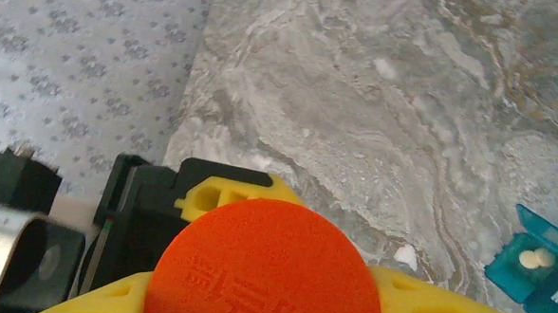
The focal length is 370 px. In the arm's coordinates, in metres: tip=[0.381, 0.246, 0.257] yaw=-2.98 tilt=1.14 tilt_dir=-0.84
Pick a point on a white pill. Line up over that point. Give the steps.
White pill: pixel (530, 260)
Going straight down, the gripper lands at: (259, 291)
Gap right in the image: about 0.000 m
Gap up in the image: about 0.025 m
Image right, in the arm's axes = (cos(yaw), sin(yaw)) = (cos(-2.98), sin(-2.98)) = (-0.987, -0.161)
Image up, in the arm's axes = (-sin(yaw), cos(yaw)) = (0.161, -0.987)
Move = gap right * image right + gap up * image up = 0.000 * (-0.987, -0.161) + 0.025 * (0.161, -0.987) = (0.004, -0.025) m
Target = tip + move = (0.381, 0.246) + (0.004, -0.025) = (0.385, 0.221) m
Length of the move = sqrt(0.004^2 + (-0.025)^2) = 0.025 m
Lined up already (within 0.02 m)? 0.025 >= 0.02, so no
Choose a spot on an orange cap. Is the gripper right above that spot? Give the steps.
Orange cap: pixel (261, 292)
Going straight down, the gripper lands at: (259, 291)
Gap right in the image: about 0.018 m
Gap up in the image: about -0.002 m
Image right, in the arm's axes = (cos(yaw), sin(yaw)) = (cos(-2.98), sin(-2.98)) = (-0.987, -0.161)
Image up, in the arm's axes = (-sin(yaw), cos(yaw)) = (0.161, -0.987)
Move = gap right * image right + gap up * image up = 0.018 * (-0.987, -0.161) + (-0.002) * (0.161, -0.987) = (-0.018, -0.001) m
Target = tip + move = (0.381, 0.246) + (-0.018, -0.001) = (0.363, 0.245) m
Length of the move = sqrt((-0.018)^2 + (-0.001)^2) = 0.018 m
Lined up (within 0.02 m)? 0.018 < 0.02, so yes
